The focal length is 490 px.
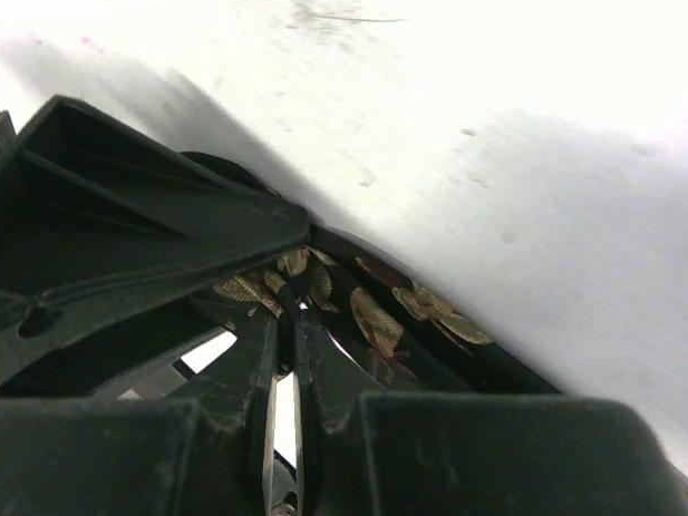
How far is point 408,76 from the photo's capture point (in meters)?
0.11

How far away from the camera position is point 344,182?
13.6 centimetres

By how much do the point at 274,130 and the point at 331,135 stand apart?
2.1 cm

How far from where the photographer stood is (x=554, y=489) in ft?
0.10

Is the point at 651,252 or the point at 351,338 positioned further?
the point at 351,338

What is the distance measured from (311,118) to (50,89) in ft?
0.50

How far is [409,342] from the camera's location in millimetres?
147

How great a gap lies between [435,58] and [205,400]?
0.08m

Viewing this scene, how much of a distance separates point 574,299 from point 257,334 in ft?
0.24

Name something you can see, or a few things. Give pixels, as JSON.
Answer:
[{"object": "tie", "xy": [379, 318]}]

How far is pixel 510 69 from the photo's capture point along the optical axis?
95 mm

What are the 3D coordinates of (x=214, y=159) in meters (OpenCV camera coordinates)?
(-0.044, -0.034, 0.162)

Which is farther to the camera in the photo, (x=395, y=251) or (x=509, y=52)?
(x=395, y=251)

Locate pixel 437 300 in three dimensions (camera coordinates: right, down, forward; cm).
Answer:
(2.6, 1.2, 14.1)

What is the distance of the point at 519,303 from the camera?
0.13m

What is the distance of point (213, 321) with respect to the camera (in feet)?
0.53

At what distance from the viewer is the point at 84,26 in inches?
6.52

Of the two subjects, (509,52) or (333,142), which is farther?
(333,142)
